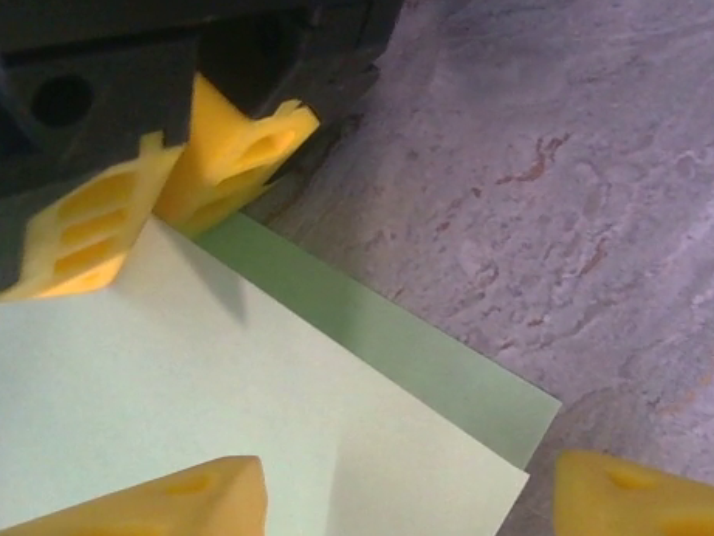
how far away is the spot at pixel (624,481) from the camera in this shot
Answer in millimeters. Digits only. 77
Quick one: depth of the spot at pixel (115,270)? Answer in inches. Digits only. 4.5
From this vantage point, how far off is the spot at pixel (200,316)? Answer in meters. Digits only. 0.119
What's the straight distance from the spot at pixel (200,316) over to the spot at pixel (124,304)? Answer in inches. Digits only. 0.7
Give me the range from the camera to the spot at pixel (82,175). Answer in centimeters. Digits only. 7.2
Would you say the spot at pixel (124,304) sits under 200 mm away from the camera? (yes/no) Yes
